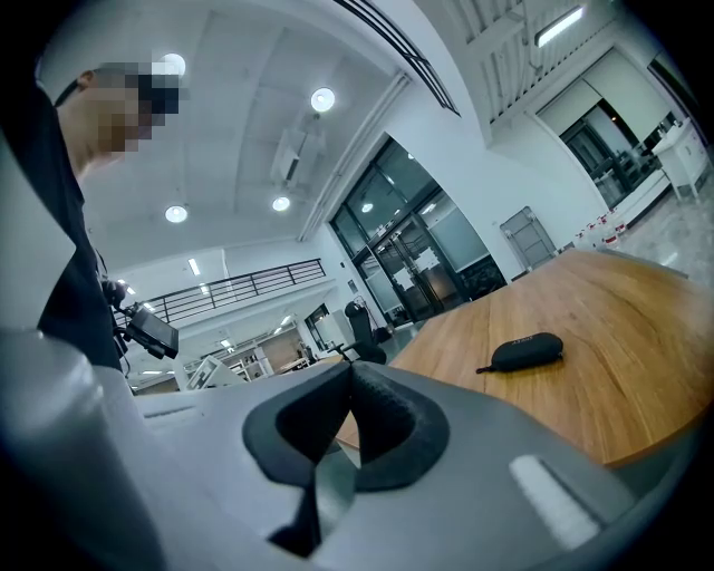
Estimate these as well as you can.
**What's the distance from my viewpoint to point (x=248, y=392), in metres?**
0.06

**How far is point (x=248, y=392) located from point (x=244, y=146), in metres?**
4.42

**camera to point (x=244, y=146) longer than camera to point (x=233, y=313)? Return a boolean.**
false

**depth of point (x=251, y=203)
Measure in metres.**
3.81

